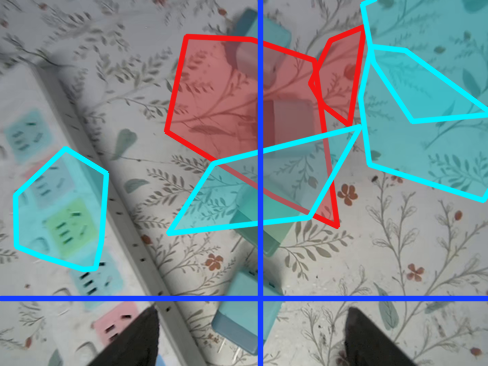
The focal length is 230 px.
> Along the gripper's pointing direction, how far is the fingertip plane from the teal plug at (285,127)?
120 millimetres
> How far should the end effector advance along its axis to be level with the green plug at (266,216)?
85 millimetres
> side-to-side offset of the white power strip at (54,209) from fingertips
154 millimetres to the left
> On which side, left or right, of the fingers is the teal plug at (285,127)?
Right
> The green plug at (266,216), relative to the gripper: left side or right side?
Right
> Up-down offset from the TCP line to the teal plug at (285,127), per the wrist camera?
47 millimetres up
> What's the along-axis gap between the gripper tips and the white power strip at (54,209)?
95 millimetres
